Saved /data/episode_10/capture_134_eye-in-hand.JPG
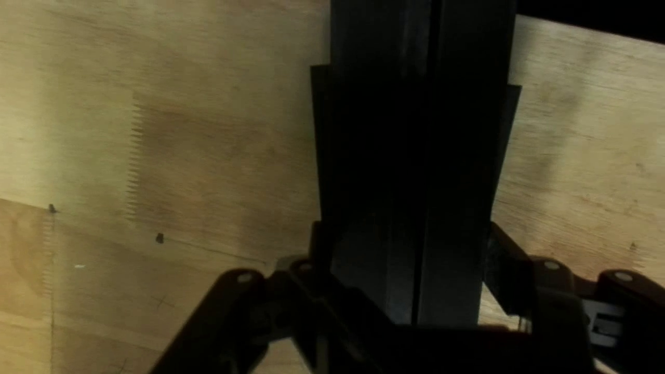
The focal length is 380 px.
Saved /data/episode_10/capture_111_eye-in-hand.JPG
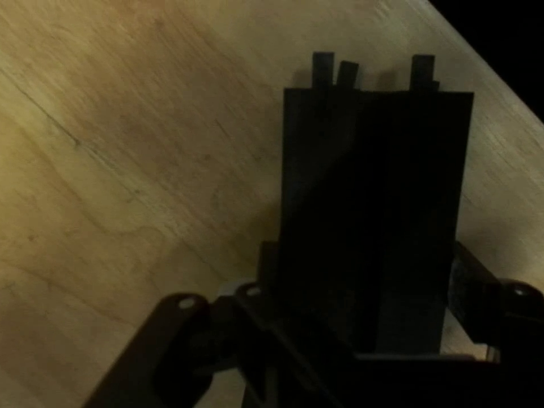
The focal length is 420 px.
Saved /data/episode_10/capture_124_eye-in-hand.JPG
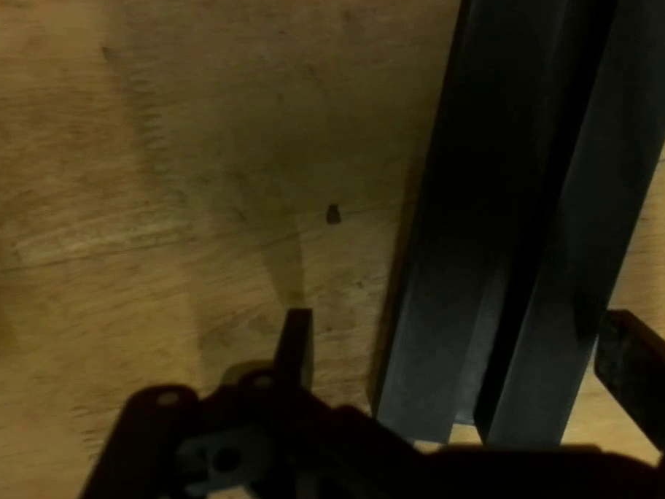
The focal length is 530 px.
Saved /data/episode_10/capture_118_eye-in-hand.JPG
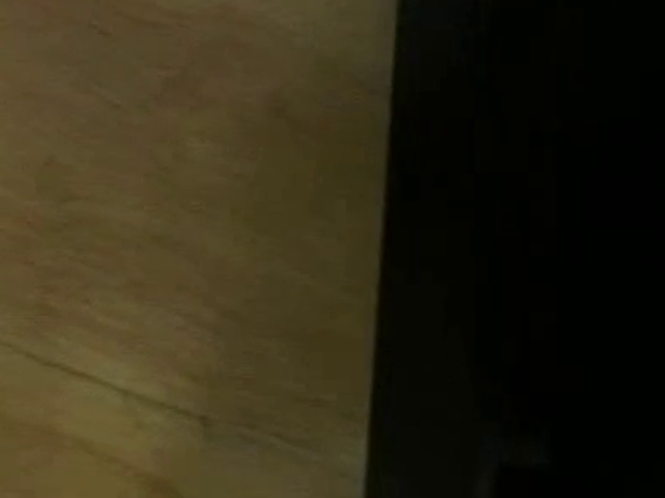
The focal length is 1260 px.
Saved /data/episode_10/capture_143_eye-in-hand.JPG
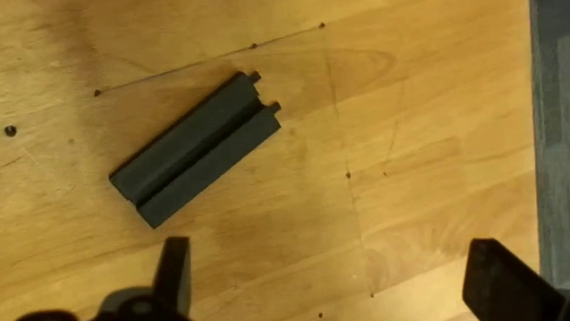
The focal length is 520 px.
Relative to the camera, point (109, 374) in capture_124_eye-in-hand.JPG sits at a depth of 0.182 m.
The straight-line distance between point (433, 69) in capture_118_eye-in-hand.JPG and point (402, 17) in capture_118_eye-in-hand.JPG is 0.011 m.
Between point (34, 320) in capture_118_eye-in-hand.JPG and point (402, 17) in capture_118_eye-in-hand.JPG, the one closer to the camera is point (402, 17) in capture_118_eye-in-hand.JPG.
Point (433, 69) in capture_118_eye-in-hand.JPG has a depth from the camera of 0.217 m.
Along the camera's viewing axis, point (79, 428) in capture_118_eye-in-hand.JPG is 0.260 m out.
